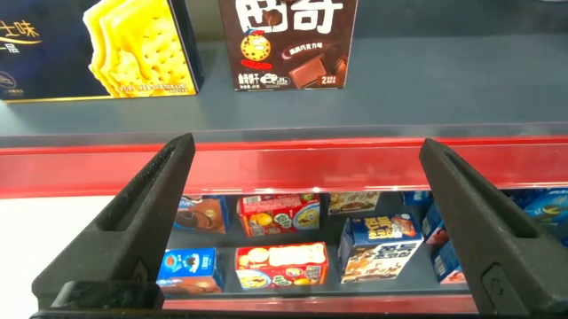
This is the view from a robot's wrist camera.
Can you tell how far the red shelf rail located at (302, 168) is from the camera?
A: 56.8 cm B: 12.5 cm C: 20.7 cm D: 34.3 cm
Answer: C
distance camera the spot at pixel (398, 42)
A: 28.3 cm B: 61.2 cm C: 285.9 cm D: 132.3 cm
Answer: A
Need depth of the spot at pixel (486, 197) from the camera.
A: 14.5 cm B: 9.1 cm
Answer: B
Which is nearer in depth, the spot at pixel (105, 34) or the spot at pixel (90, 236)?
A: the spot at pixel (105, 34) B: the spot at pixel (90, 236)
Answer: B
What's the camera's distance to the spot at pixel (510, 113)?
A: 12.7 cm B: 21.5 cm C: 7.5 cm D: 36.4 cm
Answer: B
What's the camera depth reading for the spot at pixel (7, 148)?
A: 21.8 cm B: 13.8 cm C: 8.7 cm D: 5.5 cm
Answer: A
Measure the straight-line distance from the spot at pixel (105, 34) to the red shelf rail located at (302, 168).
A: 16.7 cm B: 105.7 cm C: 30.9 cm D: 57.1 cm
Answer: A
From this vantage point, how far off is the spot at pixel (396, 276)?
A: 55.0 cm B: 39.0 cm
Answer: A
